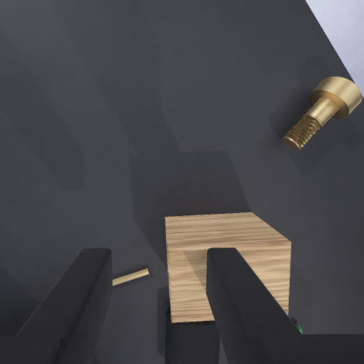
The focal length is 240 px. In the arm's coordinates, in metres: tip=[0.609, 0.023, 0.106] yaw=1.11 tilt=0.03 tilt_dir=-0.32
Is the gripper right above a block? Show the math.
Block: pixel (221, 234)
Where the gripper would land: (159, 231)
Offset right in the image ≈ 0.032 m
Offset up in the image ≈ 0.012 m
Image right, in the arm's axes = (cos(yaw), sin(yaw)) = (cos(1.11), sin(1.11)) = (0.445, 0.896)
Image up, in the arm's axes = (-sin(yaw), cos(yaw)) = (-0.896, 0.445)
Move = offset right · image right + offset up · image up = 0.032 · (0.445, 0.896) + 0.012 · (-0.896, 0.445) = (0.003, 0.034) m
Target = tip + move = (0.609, 0.023) + (0.003, 0.034) = (0.612, 0.057) m
Distance to move = √(0.003² + 0.034²) = 0.034 m
Lined up (within 0.02 m)? 0.034 ≥ 0.02, so no
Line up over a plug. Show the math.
Plug: pixel (191, 342)
Where the gripper would land: (159, 231)
Offset right in the image ≈ 0.020 m
Offset up in the image ≈ -0.065 m
Image right, in the arm's axes = (cos(yaw), sin(yaw)) = (cos(1.11), sin(1.11)) = (0.445, 0.896)
Image up, in the arm's axes = (-sin(yaw), cos(yaw)) = (-0.896, 0.445)
Move = offset right · image right + offset up · image up = 0.020 · (0.445, 0.896) + (-0.065) · (-0.896, 0.445) = (0.067, -0.011) m
Target = tip + move = (0.609, 0.023) + (0.067, -0.011) = (0.676, 0.012) m
Distance to move = √(0.067² + (-0.011)²) = 0.068 m
Lined up before moving (within 0.02 m)? 0.068 ≥ 0.02, so no
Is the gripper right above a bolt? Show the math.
Bolt: pixel (328, 104)
Where the gripper would land: (159, 231)
Offset right in the image ≈ 0.091 m
Offset up in the image ≈ 0.078 m
Image right, in the arm's axes = (cos(yaw), sin(yaw)) = (cos(1.11), sin(1.11)) = (0.445, 0.896)
Image up, in the arm's axes = (-sin(yaw), cos(yaw)) = (-0.896, 0.445)
Move = offset right · image right + offset up · image up = 0.091 · (0.445, 0.896) + 0.078 · (-0.896, 0.445) = (-0.029, 0.116) m
Target = tip + move = (0.609, 0.023) + (-0.029, 0.116) = (0.580, 0.139) m
Distance to move = √((-0.029)² + 0.116²) = 0.120 m
Lined up (within 0.02 m)? 0.120 ≥ 0.02, so no
